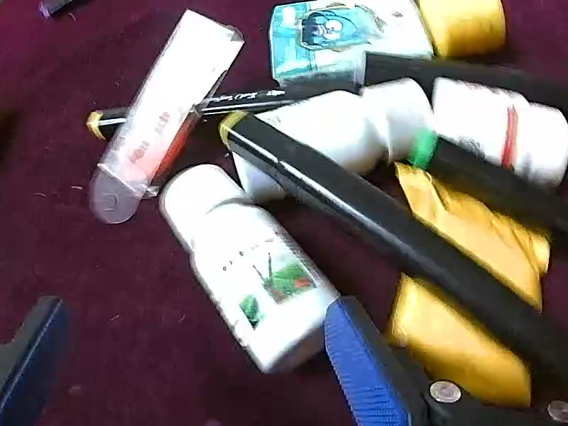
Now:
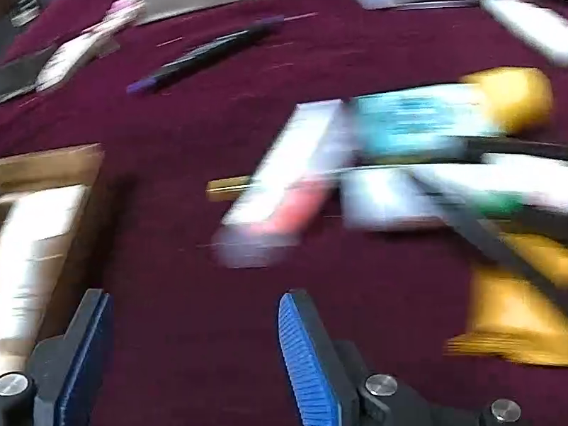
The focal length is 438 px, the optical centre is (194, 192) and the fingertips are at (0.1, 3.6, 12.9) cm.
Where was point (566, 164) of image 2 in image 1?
[513, 96]
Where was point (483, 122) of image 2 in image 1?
[407, 38]
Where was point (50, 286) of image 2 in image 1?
out of view
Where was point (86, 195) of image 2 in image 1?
out of view
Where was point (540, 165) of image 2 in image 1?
[476, 96]
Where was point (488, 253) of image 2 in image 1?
[374, 222]
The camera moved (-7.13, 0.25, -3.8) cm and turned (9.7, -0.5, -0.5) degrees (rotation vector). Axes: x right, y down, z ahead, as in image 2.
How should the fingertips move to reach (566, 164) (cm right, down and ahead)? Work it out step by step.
Match in image 1: (513, 96)
Lens distortion: too large to triangulate
Depth by eye ≈ 17.0 cm
Right of the camera ≈ 20.0 cm
Down from the camera ≈ -1.5 cm
Offset = (right, down, depth) − fingertips = (20.0, -1.5, 17.0) − (0.1, 3.6, 12.9) = (19.9, -5.1, 4.1) cm
Between the fingers? no
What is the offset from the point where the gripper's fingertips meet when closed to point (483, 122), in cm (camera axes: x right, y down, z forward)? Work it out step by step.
Match in image 1: (407, 38)
Lens distortion: too large to triangulate
Depth by eye ≈ 22.2 cm
Right of the camera ≈ 17.7 cm
Down from the camera ≈ -4.2 cm
Offset = (right, down, depth) − fingertips = (17.7, -4.2, 22.2) − (0.1, 3.6, 12.9) = (17.6, -7.8, 9.3) cm
Between the fingers? no
